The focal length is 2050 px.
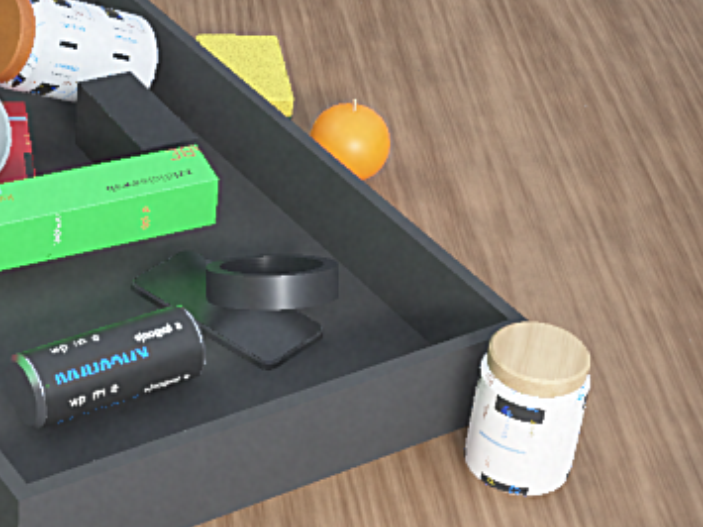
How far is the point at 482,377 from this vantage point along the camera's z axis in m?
1.367

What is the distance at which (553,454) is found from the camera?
4.499ft

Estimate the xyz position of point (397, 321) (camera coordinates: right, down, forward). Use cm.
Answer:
(3.4, 4.4, 153.7)

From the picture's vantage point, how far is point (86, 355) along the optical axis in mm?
1376

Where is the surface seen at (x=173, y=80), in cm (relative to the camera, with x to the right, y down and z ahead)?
(-15.1, -15.5, 173.6)

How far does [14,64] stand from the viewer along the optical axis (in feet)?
5.319

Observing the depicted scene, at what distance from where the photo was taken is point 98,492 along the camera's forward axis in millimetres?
1256

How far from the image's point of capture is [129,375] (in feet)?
4.561

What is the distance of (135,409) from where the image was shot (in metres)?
1.417

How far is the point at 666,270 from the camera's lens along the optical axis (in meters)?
1.641

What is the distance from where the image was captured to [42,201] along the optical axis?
1.490 m
